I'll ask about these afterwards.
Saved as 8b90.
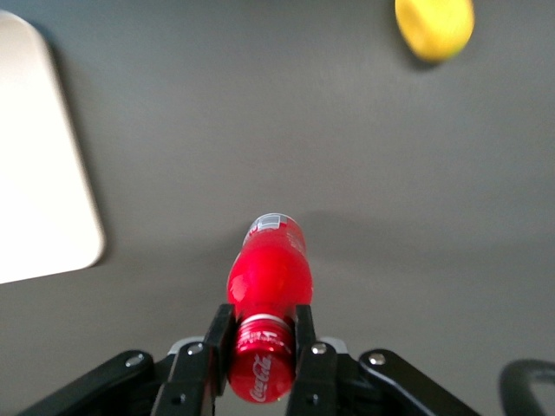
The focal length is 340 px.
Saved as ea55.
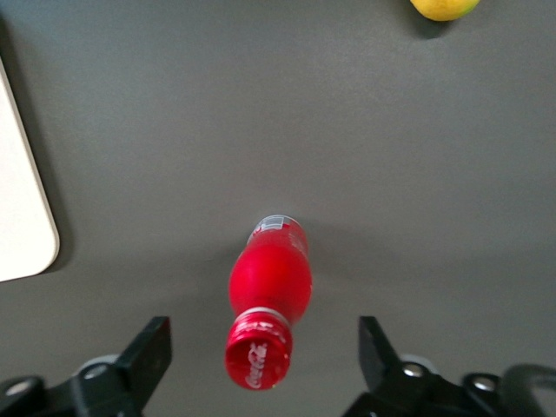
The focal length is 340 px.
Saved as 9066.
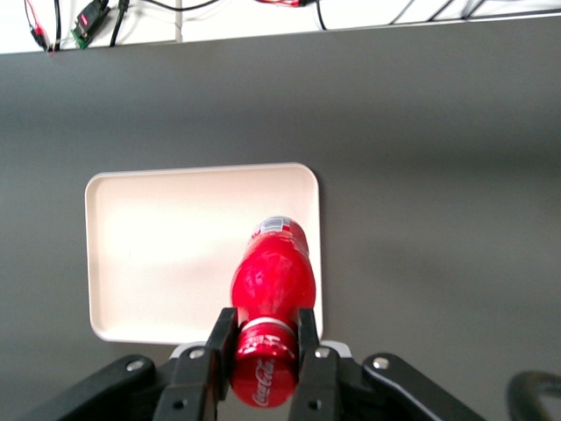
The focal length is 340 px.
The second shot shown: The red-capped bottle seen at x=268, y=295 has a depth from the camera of 6 inches.
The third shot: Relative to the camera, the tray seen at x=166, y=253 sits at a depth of 21 inches.
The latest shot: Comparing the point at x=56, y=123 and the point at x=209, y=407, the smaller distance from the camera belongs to the point at x=209, y=407.
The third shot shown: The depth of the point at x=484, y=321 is 18 inches.
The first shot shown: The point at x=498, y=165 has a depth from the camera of 14 inches.
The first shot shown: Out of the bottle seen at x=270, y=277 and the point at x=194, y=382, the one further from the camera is the bottle seen at x=270, y=277.
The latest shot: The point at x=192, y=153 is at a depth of 20 inches.
